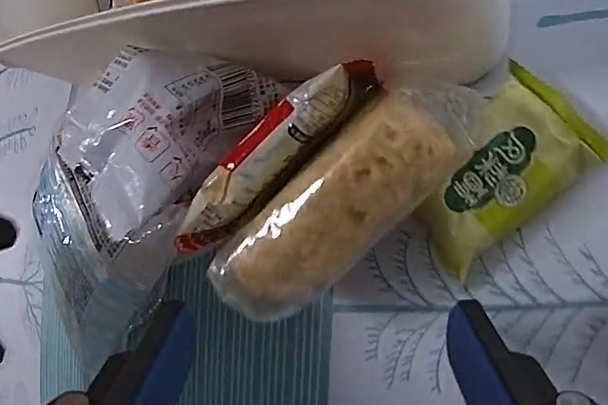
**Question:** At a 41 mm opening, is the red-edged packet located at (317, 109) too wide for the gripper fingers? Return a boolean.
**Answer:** False

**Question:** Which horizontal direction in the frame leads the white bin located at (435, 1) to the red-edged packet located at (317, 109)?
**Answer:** Left.

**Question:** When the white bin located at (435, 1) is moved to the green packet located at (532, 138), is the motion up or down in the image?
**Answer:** Down.

